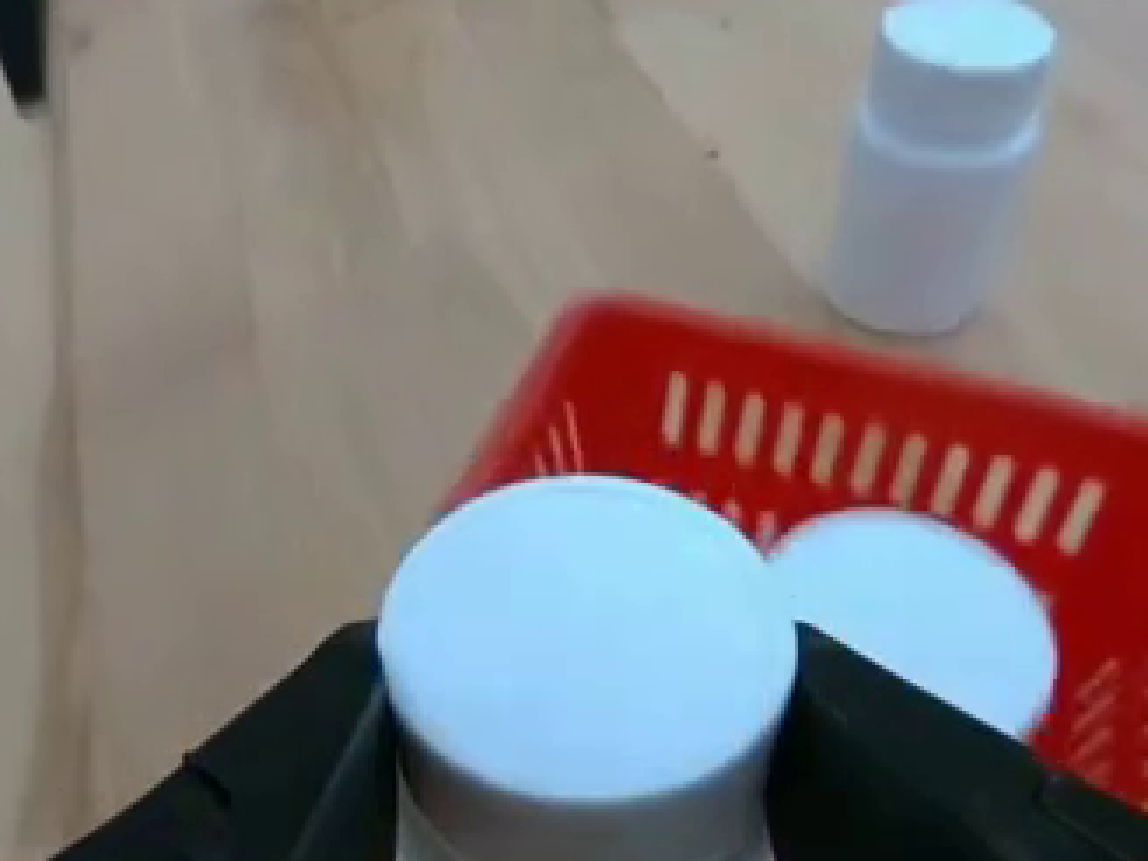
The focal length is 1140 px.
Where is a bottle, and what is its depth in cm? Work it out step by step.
Position in the image: (950, 124)
Edge pixels: (853, 140), (1022, 184)
Apparent size = sqrt((1022 - 853)**2 + (184 - 140)**2) = 175 px
Actual size ~ 3.8 cm
Depth = focal length * actual size / apparent size = 1140 * 3.8 / 175 = 24.8 cm
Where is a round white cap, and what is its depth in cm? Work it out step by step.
Position in the image: (582, 621)
Edge pixels: (390, 689), (789, 689)
Apparent size = 789 - 390 = 399 px
Actual size ~ 3.2 cm
Depth = focal length * actual size / apparent size = 1140 * 3.2 / 399 = 9.1 cm
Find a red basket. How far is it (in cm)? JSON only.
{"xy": [792, 428], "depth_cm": 20.6}
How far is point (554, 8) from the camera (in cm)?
41.1
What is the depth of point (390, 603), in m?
0.10
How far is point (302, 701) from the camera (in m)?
0.09
